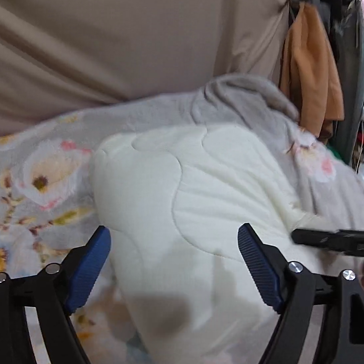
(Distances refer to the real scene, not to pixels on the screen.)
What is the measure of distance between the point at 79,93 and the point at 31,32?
22.7 cm

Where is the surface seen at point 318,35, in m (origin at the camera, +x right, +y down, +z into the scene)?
(0.512, -0.523, 0.477)

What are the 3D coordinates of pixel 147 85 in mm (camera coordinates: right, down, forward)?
(-103, -288, 564)

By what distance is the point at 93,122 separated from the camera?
45.7cm

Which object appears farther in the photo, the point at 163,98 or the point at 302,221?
the point at 163,98

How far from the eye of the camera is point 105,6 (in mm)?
314

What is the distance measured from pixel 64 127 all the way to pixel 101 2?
32.3cm

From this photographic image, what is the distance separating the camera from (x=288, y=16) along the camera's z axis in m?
0.542

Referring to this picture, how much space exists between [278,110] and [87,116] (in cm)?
59.4

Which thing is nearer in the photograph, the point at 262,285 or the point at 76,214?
the point at 262,285

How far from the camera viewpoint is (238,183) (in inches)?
8.85

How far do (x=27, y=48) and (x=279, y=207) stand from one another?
57.6 centimetres

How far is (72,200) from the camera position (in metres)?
0.324

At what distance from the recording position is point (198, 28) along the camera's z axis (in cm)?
49.1

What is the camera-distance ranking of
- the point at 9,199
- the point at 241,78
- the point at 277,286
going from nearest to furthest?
the point at 277,286
the point at 9,199
the point at 241,78

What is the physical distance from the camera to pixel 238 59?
56.5 cm

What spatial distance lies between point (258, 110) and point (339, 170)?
0.299 m

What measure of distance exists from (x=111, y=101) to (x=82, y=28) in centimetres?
24.7

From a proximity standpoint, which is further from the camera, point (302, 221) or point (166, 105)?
point (166, 105)

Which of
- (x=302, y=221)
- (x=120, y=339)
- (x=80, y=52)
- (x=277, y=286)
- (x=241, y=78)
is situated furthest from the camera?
(x=241, y=78)

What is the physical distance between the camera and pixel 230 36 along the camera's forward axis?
0.527 m

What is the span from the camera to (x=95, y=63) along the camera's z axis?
0.427 m

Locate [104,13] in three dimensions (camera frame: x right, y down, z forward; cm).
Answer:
(-17.6, -38.6, 32.9)
